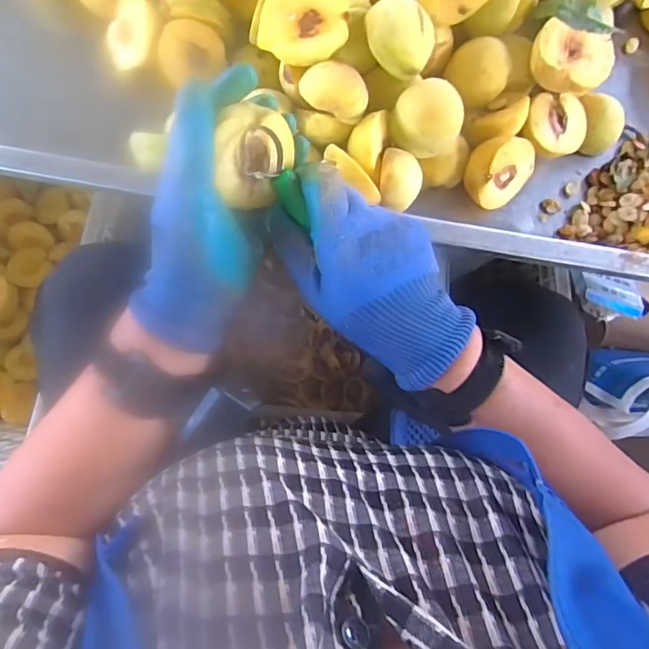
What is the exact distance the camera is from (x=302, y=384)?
1.961ft

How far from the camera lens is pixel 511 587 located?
242mm

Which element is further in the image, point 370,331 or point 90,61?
point 90,61

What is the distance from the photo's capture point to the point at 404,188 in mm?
464

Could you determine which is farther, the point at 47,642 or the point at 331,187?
the point at 331,187

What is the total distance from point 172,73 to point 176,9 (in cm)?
5.3

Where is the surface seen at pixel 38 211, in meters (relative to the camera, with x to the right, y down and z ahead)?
(-0.501, -0.197, 0.795)

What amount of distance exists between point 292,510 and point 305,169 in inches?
7.94

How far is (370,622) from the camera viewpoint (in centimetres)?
21.5

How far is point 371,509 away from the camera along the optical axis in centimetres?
27.3

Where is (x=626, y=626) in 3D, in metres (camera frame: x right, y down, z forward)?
(0.129, 0.132, 0.229)

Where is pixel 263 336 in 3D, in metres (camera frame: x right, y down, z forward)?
(-0.080, 0.014, 0.602)

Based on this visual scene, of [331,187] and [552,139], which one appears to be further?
[552,139]

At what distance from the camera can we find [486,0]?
0.469 meters

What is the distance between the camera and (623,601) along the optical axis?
0.794 ft

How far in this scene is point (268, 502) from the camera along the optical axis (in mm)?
256

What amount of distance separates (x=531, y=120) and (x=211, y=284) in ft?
1.255

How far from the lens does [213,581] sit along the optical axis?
0.214m

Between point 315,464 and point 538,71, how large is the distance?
431 millimetres

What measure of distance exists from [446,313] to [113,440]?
22.6 centimetres

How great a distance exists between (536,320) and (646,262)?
0.553 feet

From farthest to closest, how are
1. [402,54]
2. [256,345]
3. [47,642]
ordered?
[256,345], [402,54], [47,642]

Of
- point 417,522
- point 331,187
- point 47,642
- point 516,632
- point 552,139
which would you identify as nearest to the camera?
point 47,642
